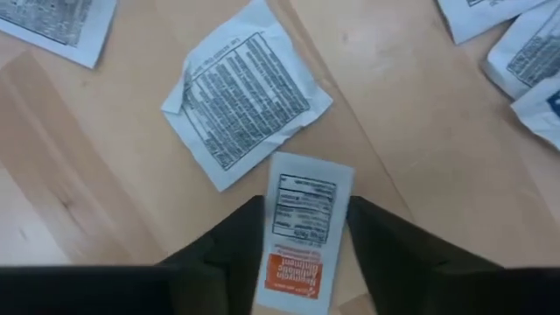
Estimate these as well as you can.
Looking through the wrist camera, the vertical separation between the gripper's forward line and the red-marked packet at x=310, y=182 is 2.0 centimeters up.
